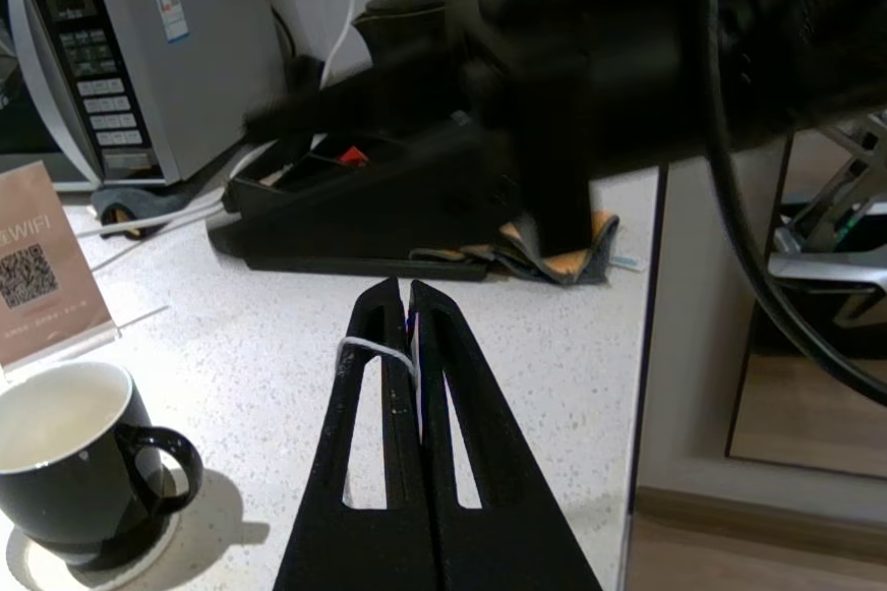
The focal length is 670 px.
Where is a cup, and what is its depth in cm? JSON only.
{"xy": [58, 463], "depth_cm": 32.4}
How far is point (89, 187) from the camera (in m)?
0.846
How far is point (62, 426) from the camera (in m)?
0.379
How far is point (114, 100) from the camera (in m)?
0.752
